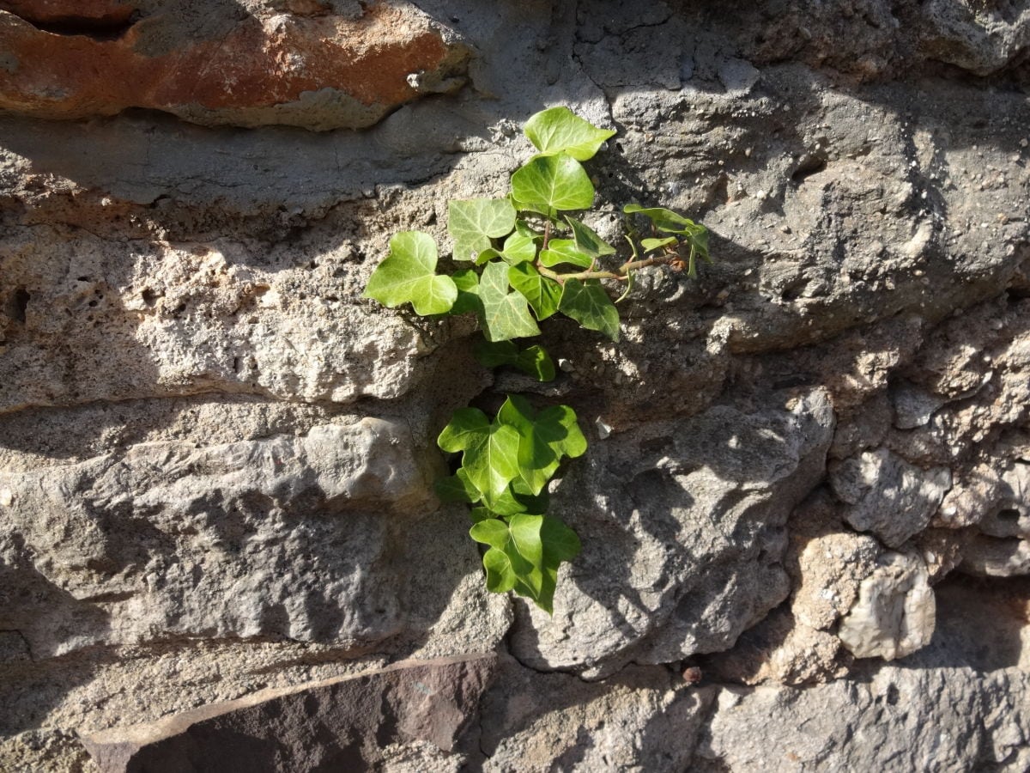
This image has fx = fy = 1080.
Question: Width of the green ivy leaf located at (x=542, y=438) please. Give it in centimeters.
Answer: Just about 4.9 centimeters.

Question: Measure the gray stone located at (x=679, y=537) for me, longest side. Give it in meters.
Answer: About 0.255 meters.

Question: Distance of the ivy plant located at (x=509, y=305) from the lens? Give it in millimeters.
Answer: Maybe 598 millimeters.

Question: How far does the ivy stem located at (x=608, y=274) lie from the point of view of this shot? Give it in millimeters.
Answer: Its depth is about 595 millimeters.

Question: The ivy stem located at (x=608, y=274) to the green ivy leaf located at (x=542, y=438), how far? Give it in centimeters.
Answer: Looks like 11.4 centimeters.

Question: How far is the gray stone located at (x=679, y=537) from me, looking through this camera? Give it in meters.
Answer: Around 0.706 meters.

